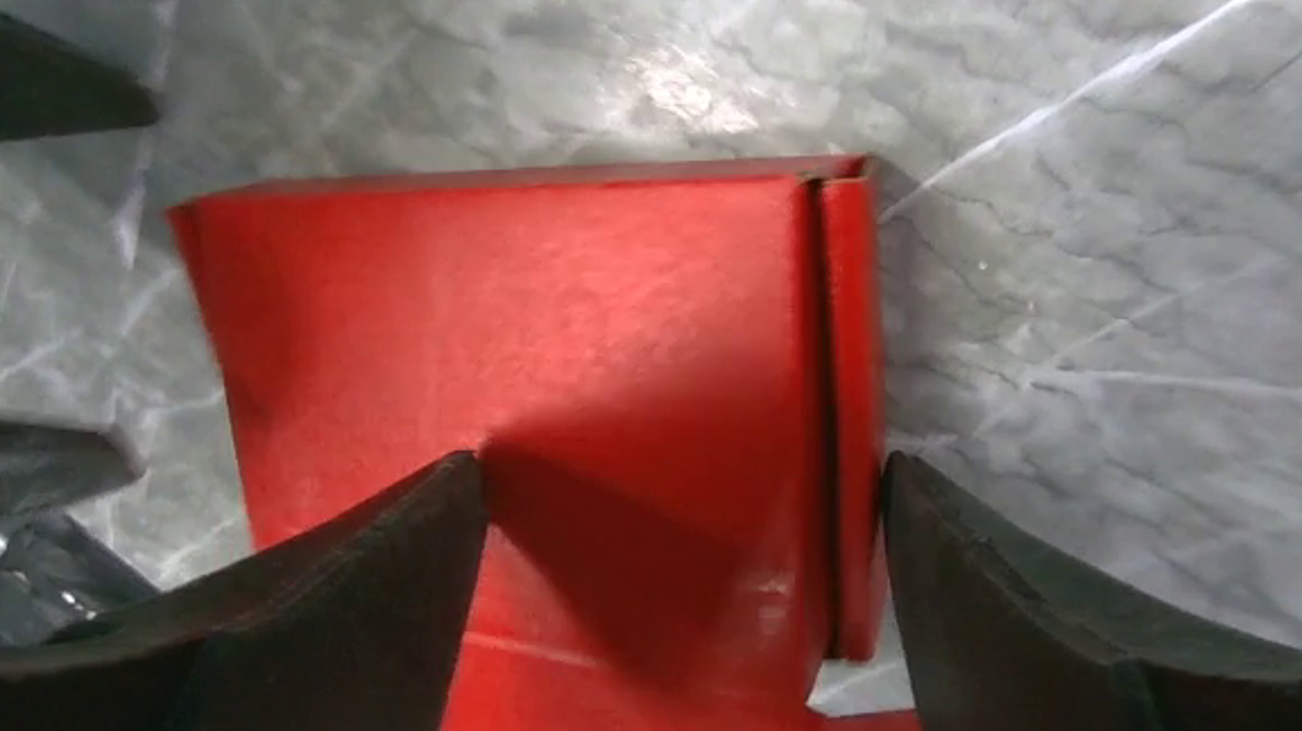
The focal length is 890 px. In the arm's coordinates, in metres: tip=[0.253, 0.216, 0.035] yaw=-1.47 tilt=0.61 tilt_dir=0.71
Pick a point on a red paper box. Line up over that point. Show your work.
Red paper box: at (646, 340)
Going straight down, the gripper lands at: (680, 473)
Offset right in the image ≈ -0.001 m
Offset up in the image ≈ 0.026 m
Image right, in the arm's axes = (cos(yaw), sin(yaw)) = (cos(-1.47), sin(-1.47)) = (0.101, -0.995)
Image up, in the arm's axes = (-sin(yaw), cos(yaw)) = (0.995, 0.101)
Move = offset right × image right + offset up × image up = -0.001 × (0.101, -0.995) + 0.026 × (0.995, 0.101) = (0.026, 0.004) m
New position = tip + move = (0.253, 0.216) + (0.026, 0.004) = (0.279, 0.220) m
Distance to move = √(0.026² + 0.004²) = 0.026 m
Lined up to begin with (within 0.02 m)? 0.026 ≥ 0.02, so no
